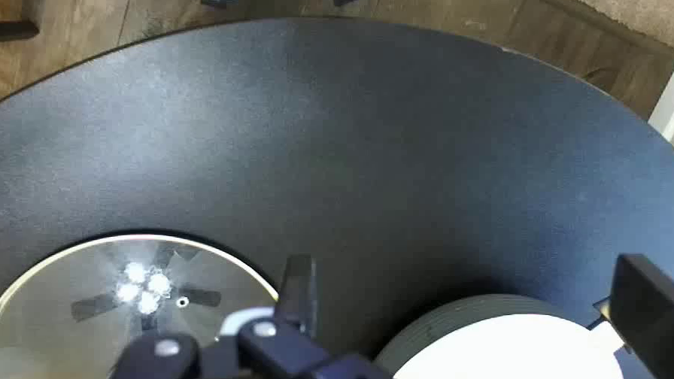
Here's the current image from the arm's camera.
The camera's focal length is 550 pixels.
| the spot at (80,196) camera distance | 17.4 in |
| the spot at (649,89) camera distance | 49.6 in |
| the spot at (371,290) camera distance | 19.7 in |
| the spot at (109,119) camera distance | 16.9 in |
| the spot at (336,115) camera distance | 17.8 in |
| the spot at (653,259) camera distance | 21.1 in |
